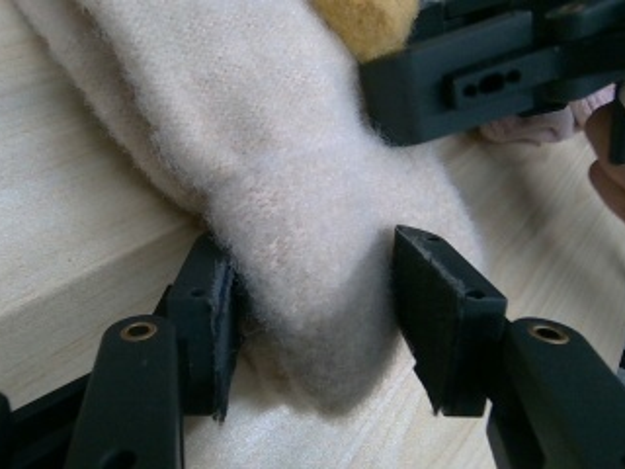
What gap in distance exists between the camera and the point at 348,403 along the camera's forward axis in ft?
0.345

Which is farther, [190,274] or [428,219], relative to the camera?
[428,219]

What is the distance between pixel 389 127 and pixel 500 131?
3.97 inches

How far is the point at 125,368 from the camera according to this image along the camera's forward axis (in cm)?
5.5

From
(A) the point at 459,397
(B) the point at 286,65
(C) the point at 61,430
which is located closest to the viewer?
(C) the point at 61,430

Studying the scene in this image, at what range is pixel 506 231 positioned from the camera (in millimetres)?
195

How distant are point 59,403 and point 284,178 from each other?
0.064 m

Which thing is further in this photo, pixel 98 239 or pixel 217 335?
pixel 98 239

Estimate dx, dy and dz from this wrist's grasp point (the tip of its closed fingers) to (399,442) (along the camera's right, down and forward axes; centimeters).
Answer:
(2.5, 5.4, 1.2)

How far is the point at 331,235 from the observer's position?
0.344 feet

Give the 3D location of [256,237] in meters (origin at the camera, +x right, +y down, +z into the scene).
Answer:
(-0.012, 0.001, 0.092)

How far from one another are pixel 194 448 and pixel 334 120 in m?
0.086

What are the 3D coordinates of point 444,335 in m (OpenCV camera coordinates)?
(0.023, 0.018, 0.078)

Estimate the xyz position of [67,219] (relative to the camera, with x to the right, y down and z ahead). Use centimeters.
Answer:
(-5.6, -0.3, 9.2)

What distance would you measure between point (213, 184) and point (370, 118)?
4.9cm

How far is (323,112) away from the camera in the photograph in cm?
10.9

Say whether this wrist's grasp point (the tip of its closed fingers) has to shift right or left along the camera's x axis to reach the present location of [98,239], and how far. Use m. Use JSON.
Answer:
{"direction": "left", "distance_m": 0.050}

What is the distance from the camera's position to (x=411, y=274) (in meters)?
0.092

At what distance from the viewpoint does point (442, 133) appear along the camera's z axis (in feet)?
0.367

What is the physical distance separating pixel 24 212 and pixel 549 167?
24.7 centimetres

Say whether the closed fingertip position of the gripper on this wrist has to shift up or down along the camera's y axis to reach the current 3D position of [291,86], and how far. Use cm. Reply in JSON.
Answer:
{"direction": "up", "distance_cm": 4.4}

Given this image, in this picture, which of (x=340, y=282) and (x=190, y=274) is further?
(x=340, y=282)

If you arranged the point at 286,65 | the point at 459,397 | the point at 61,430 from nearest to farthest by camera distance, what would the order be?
1. the point at 61,430
2. the point at 459,397
3. the point at 286,65

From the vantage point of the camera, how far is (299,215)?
3.96 inches

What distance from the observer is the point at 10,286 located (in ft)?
0.269

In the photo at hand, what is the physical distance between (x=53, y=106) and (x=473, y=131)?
176 millimetres

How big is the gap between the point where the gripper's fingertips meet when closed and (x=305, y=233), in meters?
0.015
